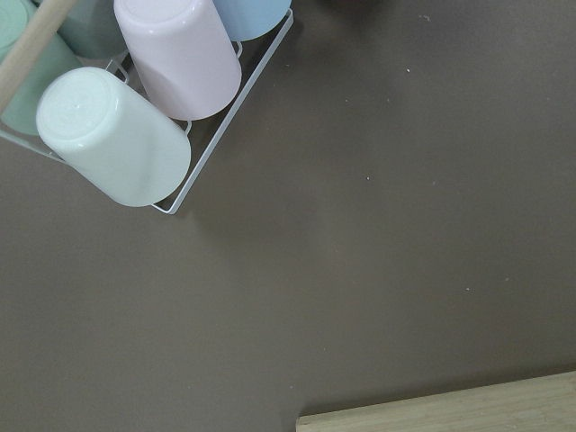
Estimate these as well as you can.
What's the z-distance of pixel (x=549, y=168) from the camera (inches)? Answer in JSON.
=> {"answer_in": 15.0}
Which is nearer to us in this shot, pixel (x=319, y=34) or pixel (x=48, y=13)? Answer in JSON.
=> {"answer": "pixel (x=48, y=13)"}
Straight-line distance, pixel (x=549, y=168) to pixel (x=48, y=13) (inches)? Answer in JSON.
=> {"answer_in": 16.1}
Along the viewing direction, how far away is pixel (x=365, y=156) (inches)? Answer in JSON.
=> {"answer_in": 15.5}
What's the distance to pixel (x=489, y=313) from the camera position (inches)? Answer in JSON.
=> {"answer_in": 14.6}
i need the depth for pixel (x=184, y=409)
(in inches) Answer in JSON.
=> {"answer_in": 15.0}
